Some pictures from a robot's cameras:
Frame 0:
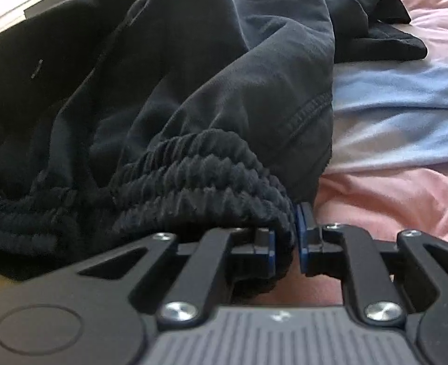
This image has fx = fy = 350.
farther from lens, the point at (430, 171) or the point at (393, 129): The point at (393, 129).
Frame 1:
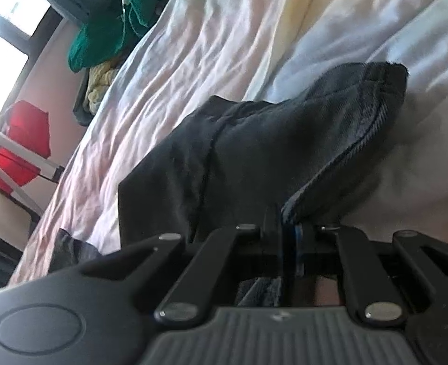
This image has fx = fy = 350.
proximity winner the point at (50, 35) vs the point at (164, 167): The point at (164, 167).
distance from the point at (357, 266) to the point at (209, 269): 0.033 m.
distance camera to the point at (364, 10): 0.227 m.
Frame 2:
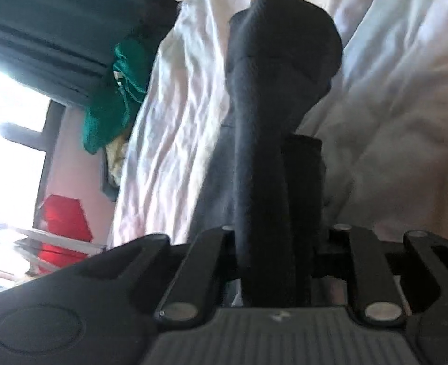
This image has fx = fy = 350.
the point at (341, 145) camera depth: 0.200 m.
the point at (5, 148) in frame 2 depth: 1.758 m.
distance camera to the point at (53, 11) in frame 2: 1.441 m.
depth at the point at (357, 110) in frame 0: 0.280 m.
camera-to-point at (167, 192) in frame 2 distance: 0.426 m.
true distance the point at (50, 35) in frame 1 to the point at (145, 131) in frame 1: 1.616 m.
